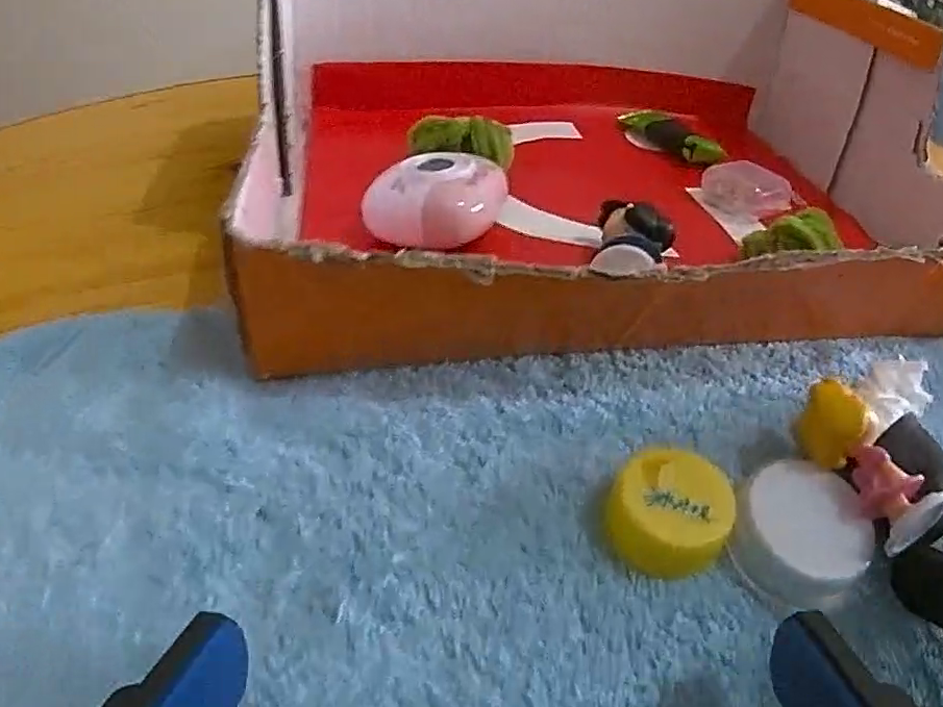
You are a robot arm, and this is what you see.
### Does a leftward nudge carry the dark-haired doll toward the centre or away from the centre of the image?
toward the centre

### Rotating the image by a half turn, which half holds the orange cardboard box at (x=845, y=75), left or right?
left

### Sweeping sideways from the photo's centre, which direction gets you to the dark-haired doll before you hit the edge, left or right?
right

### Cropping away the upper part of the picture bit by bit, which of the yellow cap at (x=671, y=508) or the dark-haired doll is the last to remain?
the yellow cap

